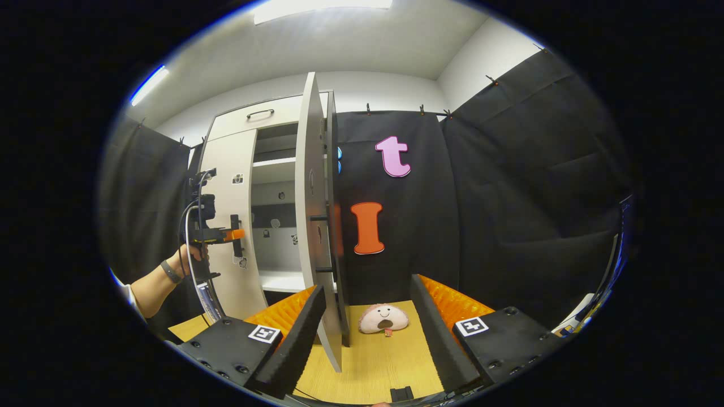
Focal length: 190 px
(1) Can you tell me which is farther away, the handle at (260, 113) or the spot at pixel (313, 152)?
[A] the spot at pixel (313, 152)
[B] the handle at (260, 113)
Solution: [B] the handle at (260, 113)
(2) Please tell me the depth of the spot at pixel (405, 87) as seen from the camera.
[A] 96.4 in
[B] 155.1 in
[C] 37.2 in
[D] 59.9 in
Solution: [D] 59.9 in
(3) Which has the larger depth value, the spot at pixel (286, 274) or the spot at pixel (449, 157)?
[A] the spot at pixel (449, 157)
[B] the spot at pixel (286, 274)
Solution: [A] the spot at pixel (449, 157)
(4) closer to camera: the spot at pixel (323, 95) or the spot at pixel (419, 223)?
[A] the spot at pixel (419, 223)
[B] the spot at pixel (323, 95)
Solution: [B] the spot at pixel (323, 95)
(5) Please give distance of the spot at pixel (419, 223) from the handle at (260, 113).
[A] 60.8 in
[B] 35.5 in
Solution: [B] 35.5 in
(6) How distant is the spot at pixel (313, 152) from the small plush toy at (384, 320)?
[A] 76.2 in
[B] 26.0 in
[C] 44.5 in
Solution: [B] 26.0 in
(7) I need to know: is the small plush toy at (384, 320) over 50 in from the camera?
[A] Yes
[B] No
Solution: [B] No
